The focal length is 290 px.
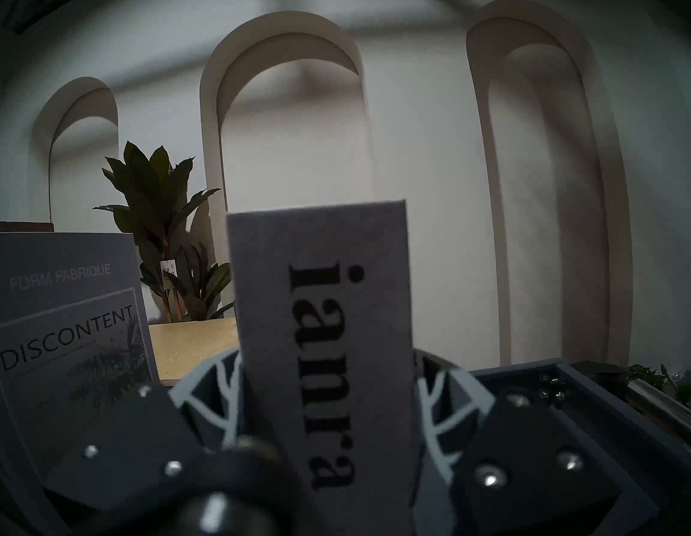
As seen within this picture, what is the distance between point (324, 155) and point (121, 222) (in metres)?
0.988

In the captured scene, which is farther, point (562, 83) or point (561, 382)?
point (562, 83)

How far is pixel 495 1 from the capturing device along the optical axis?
3.920 ft

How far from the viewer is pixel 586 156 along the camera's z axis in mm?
1426

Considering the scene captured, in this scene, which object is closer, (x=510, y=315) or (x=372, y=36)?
(x=372, y=36)

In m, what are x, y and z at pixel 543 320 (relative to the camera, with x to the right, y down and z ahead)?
(1.076, 0.289, 1.516)

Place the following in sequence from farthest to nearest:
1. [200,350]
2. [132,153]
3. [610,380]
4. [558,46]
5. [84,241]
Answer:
[558,46], [132,153], [200,350], [610,380], [84,241]

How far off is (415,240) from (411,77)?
29.26 inches

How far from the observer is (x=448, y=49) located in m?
1.224

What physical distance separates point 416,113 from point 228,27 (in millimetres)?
1030

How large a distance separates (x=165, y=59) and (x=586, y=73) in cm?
228.9

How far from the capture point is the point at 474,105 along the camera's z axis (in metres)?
1.241

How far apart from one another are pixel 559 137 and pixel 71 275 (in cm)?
198.0

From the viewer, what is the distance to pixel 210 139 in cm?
136.8

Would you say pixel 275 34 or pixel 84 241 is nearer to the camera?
pixel 84 241

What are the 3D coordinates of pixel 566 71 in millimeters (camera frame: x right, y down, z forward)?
(1278, -1110, 1385)

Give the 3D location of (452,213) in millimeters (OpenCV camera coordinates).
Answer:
(481, -240, 1292)

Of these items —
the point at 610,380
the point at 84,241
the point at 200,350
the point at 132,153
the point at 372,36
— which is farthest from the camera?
the point at 372,36

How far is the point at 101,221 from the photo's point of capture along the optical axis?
4.997 ft

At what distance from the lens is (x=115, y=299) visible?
0.204 metres

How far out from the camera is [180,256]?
4.135ft

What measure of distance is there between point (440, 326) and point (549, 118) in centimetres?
127.2

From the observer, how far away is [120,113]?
4.201 ft
